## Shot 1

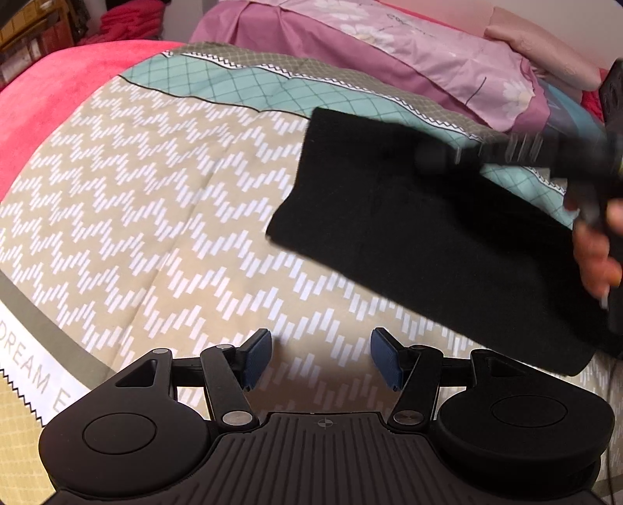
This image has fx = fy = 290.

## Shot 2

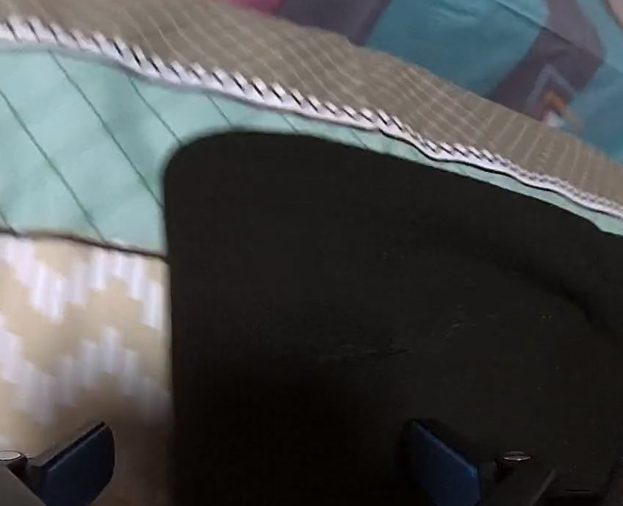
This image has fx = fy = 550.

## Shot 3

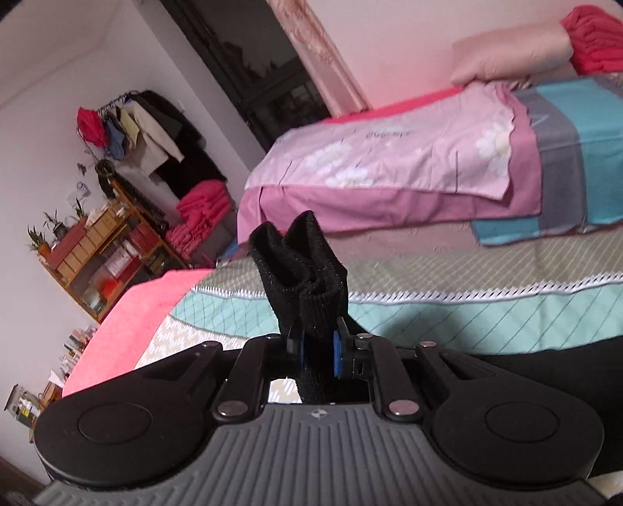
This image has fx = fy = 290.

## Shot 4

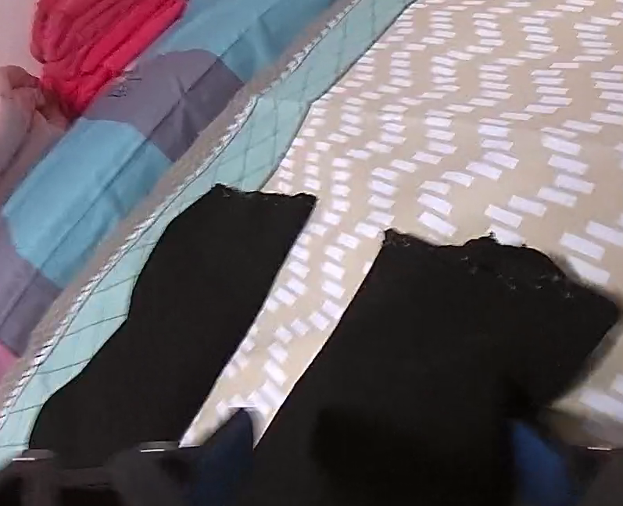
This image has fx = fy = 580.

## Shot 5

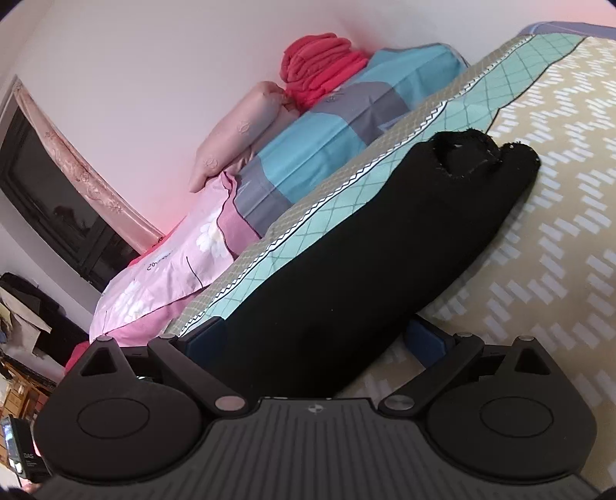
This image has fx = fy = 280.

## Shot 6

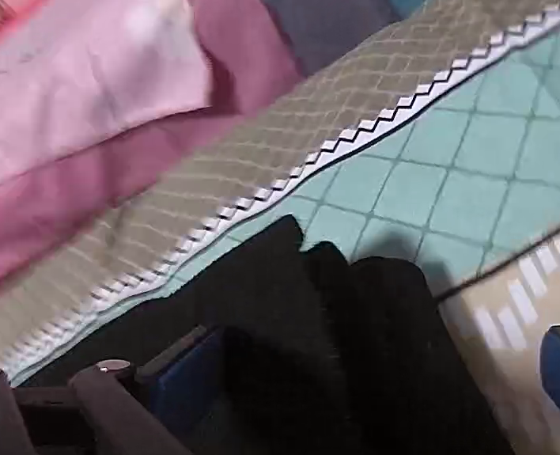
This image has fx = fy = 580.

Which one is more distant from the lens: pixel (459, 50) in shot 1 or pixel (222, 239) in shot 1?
Pixel (459, 50) in shot 1.
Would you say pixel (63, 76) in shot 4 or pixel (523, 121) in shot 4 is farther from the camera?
Pixel (63, 76) in shot 4.
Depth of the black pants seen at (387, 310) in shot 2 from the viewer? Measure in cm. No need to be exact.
Around 20 cm.
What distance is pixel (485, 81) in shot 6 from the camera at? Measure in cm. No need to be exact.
Around 21 cm.
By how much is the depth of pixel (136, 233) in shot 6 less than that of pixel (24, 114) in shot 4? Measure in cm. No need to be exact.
72 cm.
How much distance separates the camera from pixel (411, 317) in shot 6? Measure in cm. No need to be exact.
Around 16 cm.
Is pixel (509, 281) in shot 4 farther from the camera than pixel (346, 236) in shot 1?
No.
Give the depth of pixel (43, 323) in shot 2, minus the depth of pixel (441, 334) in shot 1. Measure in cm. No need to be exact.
-4 cm.
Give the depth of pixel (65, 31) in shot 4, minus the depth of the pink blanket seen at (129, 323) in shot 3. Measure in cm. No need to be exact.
54 cm.
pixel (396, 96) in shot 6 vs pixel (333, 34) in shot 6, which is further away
Pixel (333, 34) in shot 6.
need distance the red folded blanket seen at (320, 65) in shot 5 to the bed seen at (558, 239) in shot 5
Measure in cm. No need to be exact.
Around 115 cm.
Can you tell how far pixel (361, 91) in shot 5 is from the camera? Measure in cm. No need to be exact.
Around 71 cm.
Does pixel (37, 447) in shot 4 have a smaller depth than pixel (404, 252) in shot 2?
No.
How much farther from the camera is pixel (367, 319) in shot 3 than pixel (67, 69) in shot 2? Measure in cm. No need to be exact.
17 cm.
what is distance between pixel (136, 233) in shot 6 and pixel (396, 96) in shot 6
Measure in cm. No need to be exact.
Around 15 cm.
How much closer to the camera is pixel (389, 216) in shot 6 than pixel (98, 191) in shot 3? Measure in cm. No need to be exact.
132 cm.
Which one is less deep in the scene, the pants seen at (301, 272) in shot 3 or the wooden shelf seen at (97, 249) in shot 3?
The pants.
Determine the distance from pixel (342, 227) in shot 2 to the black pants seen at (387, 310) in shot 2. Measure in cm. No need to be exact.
Around 4 cm.
